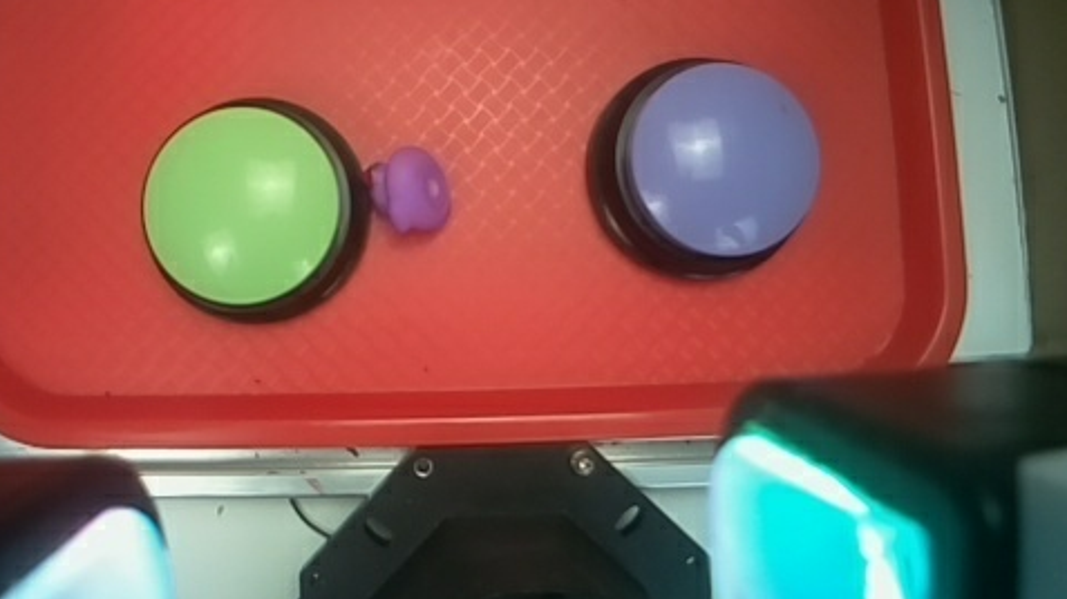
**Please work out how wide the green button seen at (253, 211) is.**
~0.071 m

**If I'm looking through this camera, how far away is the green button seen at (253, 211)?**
~0.257 m

